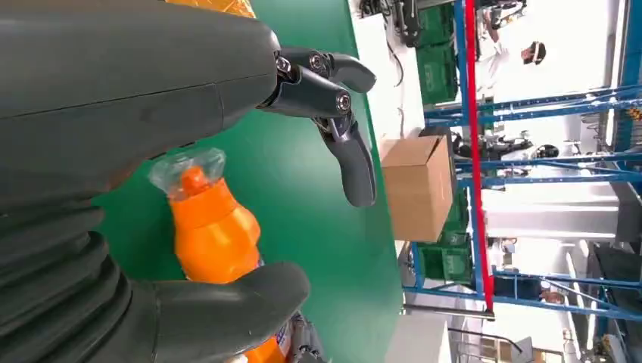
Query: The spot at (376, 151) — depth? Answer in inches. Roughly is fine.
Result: 31
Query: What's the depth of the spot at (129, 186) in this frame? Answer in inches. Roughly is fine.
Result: 11
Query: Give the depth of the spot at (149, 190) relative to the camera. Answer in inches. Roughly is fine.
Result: 11
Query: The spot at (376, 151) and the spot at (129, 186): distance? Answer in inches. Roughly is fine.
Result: 23
